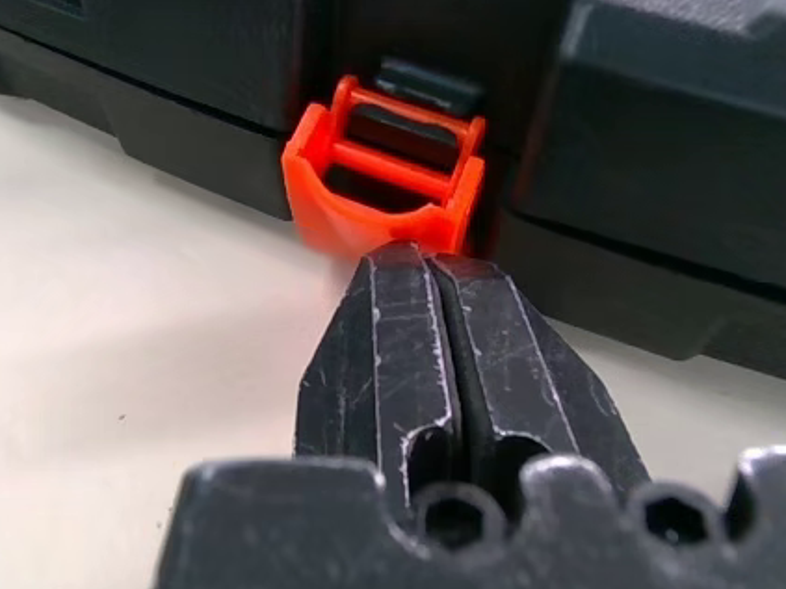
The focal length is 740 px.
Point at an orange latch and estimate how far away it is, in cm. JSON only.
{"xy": [389, 170], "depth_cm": 10.0}
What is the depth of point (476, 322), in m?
0.072
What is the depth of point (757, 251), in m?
0.096
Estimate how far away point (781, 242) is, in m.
0.094
